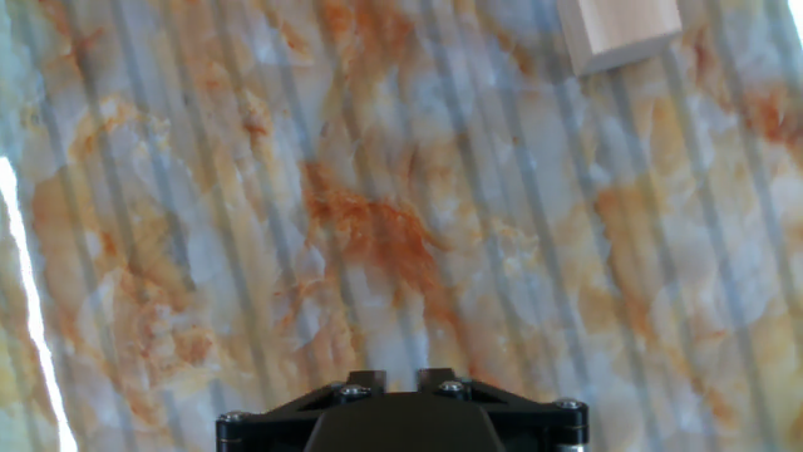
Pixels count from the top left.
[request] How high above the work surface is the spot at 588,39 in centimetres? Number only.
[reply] 5.8
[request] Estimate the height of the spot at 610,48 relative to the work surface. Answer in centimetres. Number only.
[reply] 6.1
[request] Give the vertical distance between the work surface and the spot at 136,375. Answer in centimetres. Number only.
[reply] 0.0
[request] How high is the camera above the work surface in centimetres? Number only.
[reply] 43.9
